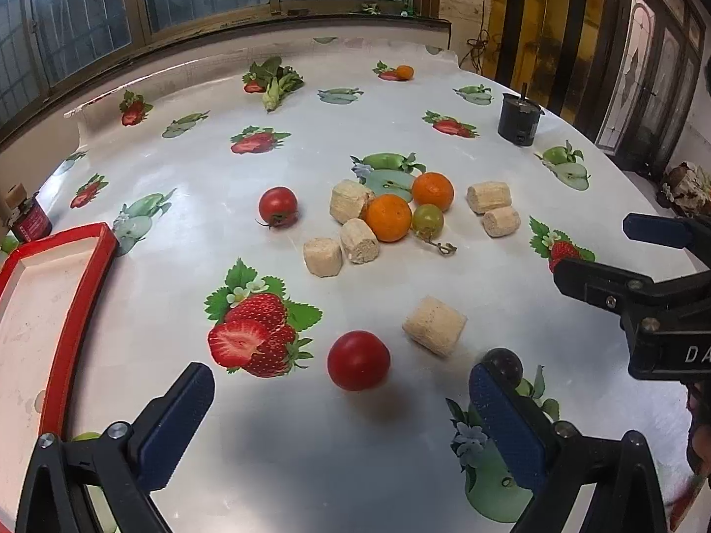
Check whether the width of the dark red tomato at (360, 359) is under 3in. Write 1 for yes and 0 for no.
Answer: 1
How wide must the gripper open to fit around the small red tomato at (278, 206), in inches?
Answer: approx. 1.2in
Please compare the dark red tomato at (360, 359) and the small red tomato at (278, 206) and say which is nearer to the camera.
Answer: the dark red tomato
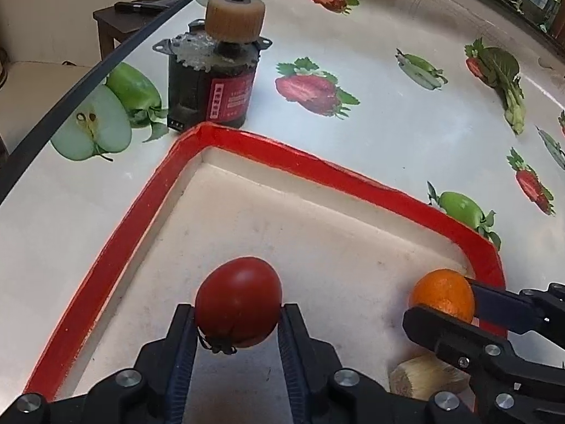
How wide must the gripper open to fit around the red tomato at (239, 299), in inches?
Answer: approx. 1.2in
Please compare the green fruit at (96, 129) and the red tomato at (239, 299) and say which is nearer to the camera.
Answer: the red tomato
